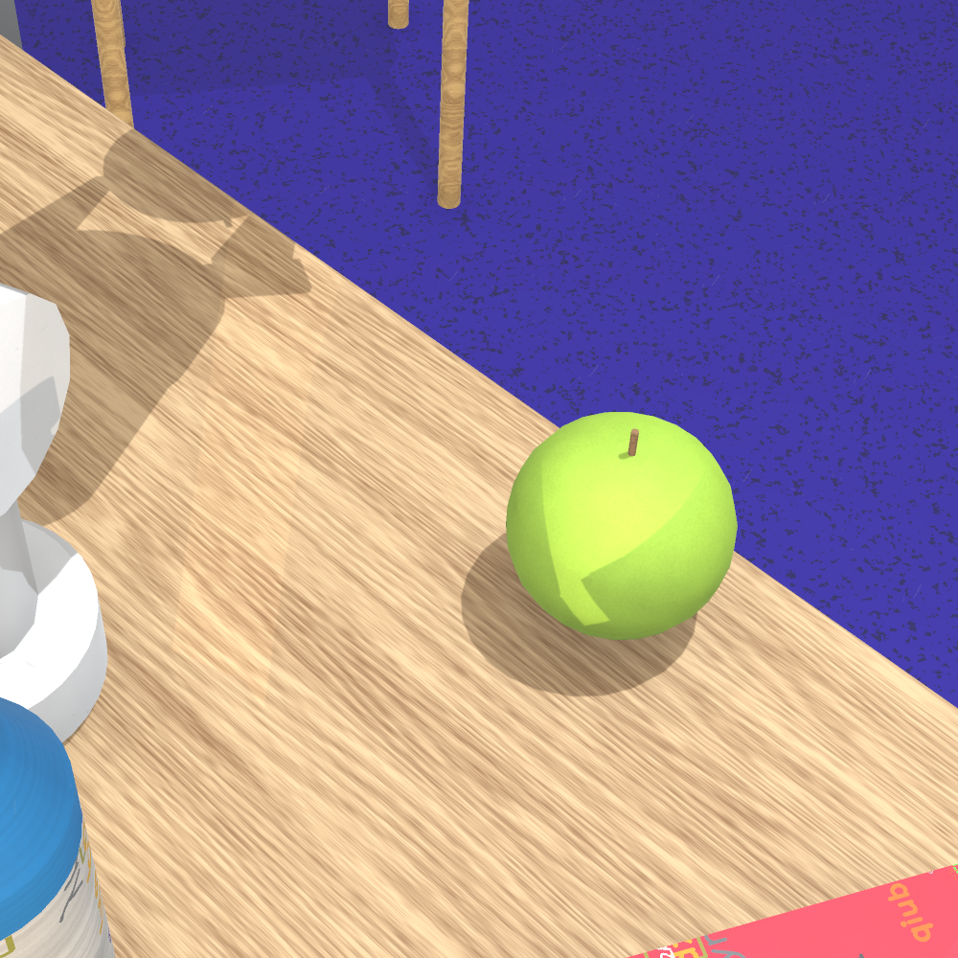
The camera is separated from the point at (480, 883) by 1.8 ft.
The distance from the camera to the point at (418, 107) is 7.7 ft.
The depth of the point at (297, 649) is 2.0 ft.
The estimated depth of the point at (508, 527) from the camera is 2.0 ft.
